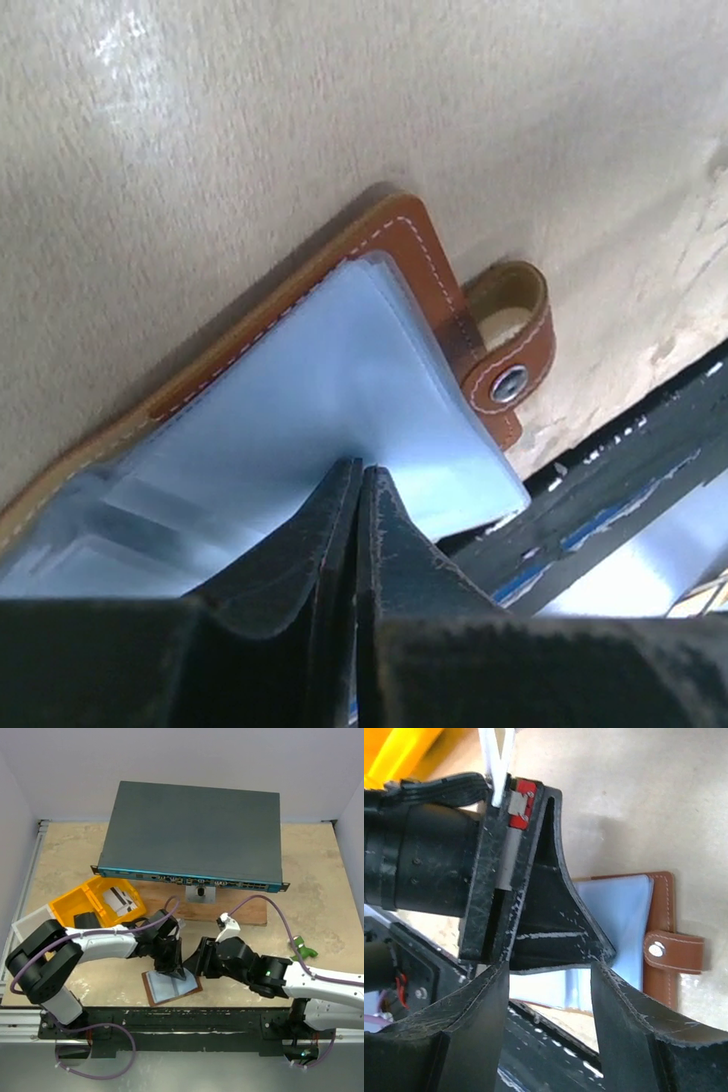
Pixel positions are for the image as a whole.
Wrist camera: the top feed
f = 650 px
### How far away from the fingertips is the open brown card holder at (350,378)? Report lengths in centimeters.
Close to 2.9 centimeters.

